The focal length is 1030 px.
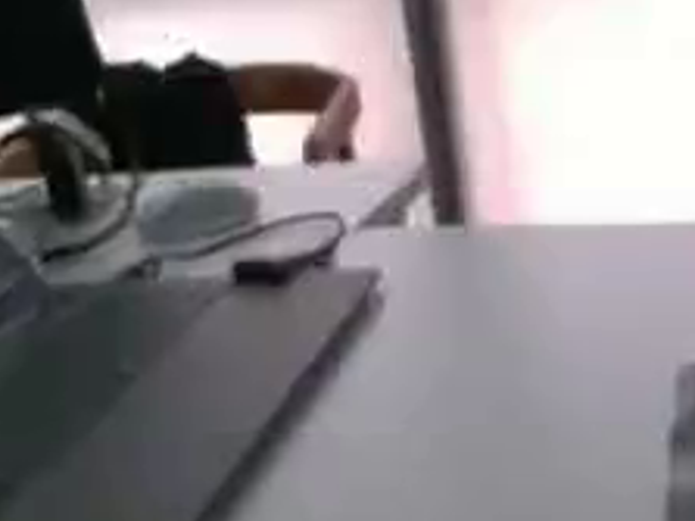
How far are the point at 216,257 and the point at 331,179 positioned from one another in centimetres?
19.4

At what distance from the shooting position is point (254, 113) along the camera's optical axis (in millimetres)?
1998

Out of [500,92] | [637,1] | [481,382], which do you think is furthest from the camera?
[500,92]

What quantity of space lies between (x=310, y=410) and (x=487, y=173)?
4.889 feet

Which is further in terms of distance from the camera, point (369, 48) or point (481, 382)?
point (369, 48)

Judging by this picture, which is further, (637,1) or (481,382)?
(637,1)

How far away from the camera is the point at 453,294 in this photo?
2.231ft

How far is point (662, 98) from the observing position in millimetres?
1793

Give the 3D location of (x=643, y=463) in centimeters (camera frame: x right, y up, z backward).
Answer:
(13.4, -9.1, -44.6)

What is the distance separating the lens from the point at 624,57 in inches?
70.87

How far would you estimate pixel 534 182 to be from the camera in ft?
6.44

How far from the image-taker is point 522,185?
1.98 metres

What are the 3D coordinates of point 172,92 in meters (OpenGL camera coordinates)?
(-0.291, 0.293, -1.917)

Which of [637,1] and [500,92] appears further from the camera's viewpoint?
[500,92]

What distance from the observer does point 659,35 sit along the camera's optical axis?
5.767 feet

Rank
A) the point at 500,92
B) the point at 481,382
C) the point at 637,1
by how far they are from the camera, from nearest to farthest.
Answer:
the point at 481,382 → the point at 637,1 → the point at 500,92

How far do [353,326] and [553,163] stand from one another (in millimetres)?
1345

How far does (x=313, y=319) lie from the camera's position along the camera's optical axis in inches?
25.59

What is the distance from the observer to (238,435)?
0.53m

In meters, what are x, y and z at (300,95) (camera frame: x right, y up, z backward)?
(-0.073, 0.296, -1.923)

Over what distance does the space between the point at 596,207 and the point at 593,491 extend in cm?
154.4

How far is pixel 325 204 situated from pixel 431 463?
476 millimetres

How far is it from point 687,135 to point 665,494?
1.49m
